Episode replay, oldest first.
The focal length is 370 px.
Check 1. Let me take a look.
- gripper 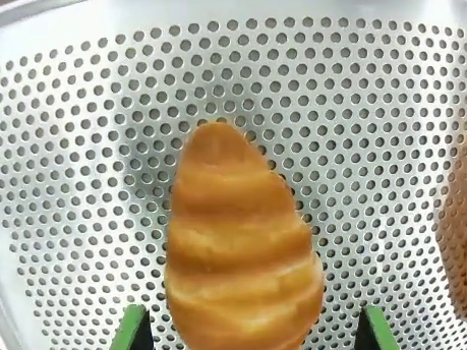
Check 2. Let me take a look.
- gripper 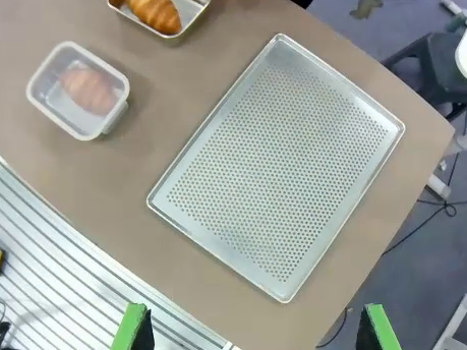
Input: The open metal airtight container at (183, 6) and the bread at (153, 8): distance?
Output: Around 7.2 centimeters.
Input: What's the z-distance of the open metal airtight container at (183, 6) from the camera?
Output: Around 68.4 centimeters.
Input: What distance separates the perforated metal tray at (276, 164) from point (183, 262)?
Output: Around 23.4 centimeters.
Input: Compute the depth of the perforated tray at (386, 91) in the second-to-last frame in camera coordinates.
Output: Around 15.8 centimeters.
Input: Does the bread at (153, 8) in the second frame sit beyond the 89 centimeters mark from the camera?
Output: No.
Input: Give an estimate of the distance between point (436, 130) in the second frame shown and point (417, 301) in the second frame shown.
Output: Around 116.1 centimeters.
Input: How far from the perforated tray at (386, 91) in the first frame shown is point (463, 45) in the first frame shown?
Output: Around 5.4 centimeters.
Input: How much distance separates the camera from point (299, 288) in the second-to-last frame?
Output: Around 13.5 centimeters.
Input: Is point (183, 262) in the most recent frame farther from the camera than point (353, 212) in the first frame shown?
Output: Yes.
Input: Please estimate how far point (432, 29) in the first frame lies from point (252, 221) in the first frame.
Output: Around 12.8 centimeters.
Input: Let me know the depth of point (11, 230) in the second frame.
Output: Around 75.4 centimeters.
